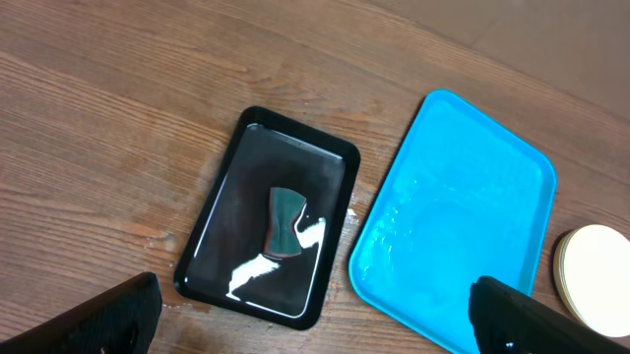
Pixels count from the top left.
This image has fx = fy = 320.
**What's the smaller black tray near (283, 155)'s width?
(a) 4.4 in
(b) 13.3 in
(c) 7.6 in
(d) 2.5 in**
c

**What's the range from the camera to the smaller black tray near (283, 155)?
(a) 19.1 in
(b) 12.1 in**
a

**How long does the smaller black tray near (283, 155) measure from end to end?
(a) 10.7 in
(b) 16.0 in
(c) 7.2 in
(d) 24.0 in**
a

